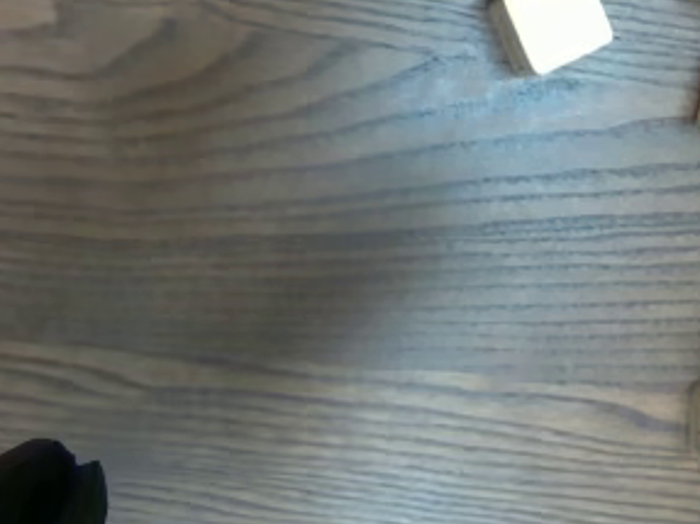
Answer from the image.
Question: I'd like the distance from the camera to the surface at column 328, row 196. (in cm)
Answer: 29.6 centimetres

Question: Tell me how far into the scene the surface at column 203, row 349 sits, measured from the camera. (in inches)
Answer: 12.1 inches

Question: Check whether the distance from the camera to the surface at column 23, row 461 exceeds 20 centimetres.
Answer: Nope

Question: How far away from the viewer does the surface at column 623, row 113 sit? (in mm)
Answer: 288 millimetres

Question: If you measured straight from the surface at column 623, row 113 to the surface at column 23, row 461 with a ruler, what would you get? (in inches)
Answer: 9.9 inches

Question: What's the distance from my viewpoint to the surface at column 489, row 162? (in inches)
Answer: 11.5 inches

